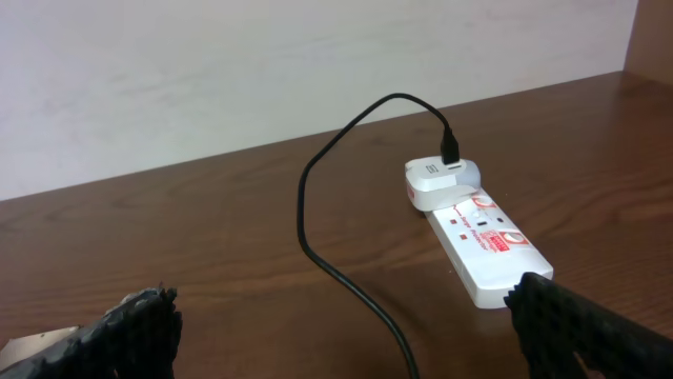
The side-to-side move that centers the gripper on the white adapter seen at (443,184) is ten centimetres right.
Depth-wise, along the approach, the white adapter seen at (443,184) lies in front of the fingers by twenty-three centimetres.
